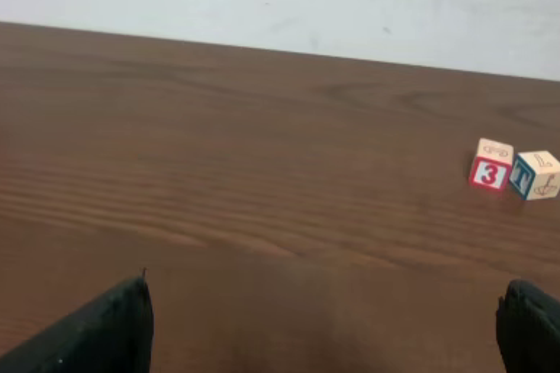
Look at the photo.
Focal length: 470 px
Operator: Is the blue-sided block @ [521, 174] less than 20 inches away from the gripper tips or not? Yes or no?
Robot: yes
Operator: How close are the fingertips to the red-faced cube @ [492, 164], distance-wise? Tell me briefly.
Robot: 12.7 inches.
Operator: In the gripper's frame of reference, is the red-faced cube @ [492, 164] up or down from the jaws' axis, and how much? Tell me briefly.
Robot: Move the gripper 4.6 inches down.
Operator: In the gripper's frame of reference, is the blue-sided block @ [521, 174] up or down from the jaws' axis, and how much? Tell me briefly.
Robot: Go 5.0 inches down.
